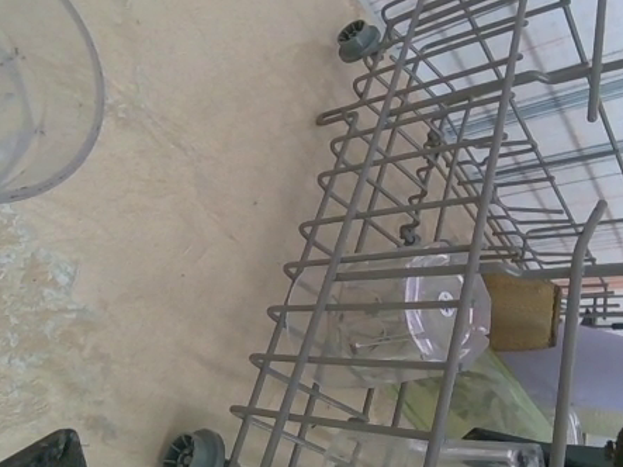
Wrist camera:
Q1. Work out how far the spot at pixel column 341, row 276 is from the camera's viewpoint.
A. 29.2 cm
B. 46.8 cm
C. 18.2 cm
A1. A.

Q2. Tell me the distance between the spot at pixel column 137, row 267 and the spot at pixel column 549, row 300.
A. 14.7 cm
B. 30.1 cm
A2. B.

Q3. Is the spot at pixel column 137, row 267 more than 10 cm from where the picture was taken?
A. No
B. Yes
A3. B.

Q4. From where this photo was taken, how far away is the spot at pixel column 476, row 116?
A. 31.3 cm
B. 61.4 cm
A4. B.

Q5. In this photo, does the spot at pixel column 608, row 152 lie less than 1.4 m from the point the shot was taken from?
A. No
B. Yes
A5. B.

